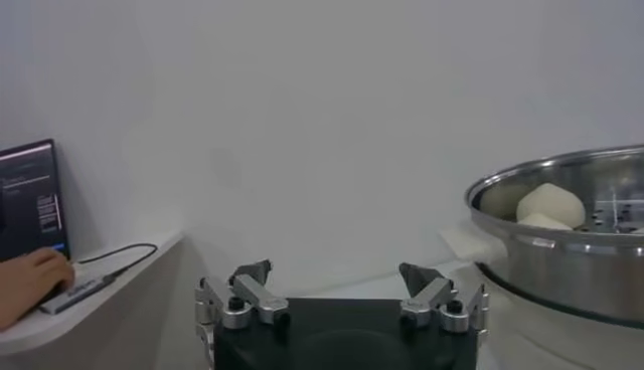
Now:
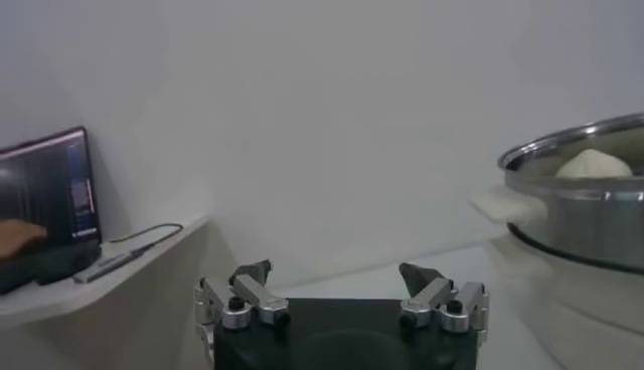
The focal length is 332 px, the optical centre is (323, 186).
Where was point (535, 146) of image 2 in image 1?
[498, 178]
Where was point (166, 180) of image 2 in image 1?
[140, 196]
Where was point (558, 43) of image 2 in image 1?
[524, 74]
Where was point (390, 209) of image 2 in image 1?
[365, 227]
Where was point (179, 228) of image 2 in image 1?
[153, 249]
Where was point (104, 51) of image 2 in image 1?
[74, 63]
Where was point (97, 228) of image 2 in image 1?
[64, 244]
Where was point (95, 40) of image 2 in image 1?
[64, 51]
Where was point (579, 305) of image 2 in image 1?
[534, 337]
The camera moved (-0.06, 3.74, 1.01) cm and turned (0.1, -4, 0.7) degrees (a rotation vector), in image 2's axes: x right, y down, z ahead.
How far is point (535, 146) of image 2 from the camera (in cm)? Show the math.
Same point in image 1: (498, 178)
Lens distortion: small
Without the rotation = (498, 178) rotated by (-0.1, 4, -0.7) degrees = (529, 176)
Parallax in y = 176 - 146 = 30 px
Pixels from centre = 176 - 186 = -10 px
Depth = (focal length * move down - pixels from centre * move ahead) / parallax = (332 * 3.74 - (-10) * 1.01) / 30 = (1241.68 - (-10.1)) / 30 = 1251.78 / 30 = 41.7 cm
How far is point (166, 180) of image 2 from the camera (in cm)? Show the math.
Same point in image 1: (140, 196)
Lens distortion: small
Without the rotation = (140, 196) rotated by (-0.1, 4, -0.7) degrees = (169, 198)
Parallax in y = 198 - 180 = 18 px
Pixels from centre = 198 - 186 = 12 px
Depth = (focal length * move down - pixels from centre * move ahead) / parallax = (332 * 3.74 - 12 * 1.01) / 18 = (1241.68 - 12.12) / 18 = 1229.56 / 18 = 68.3 cm
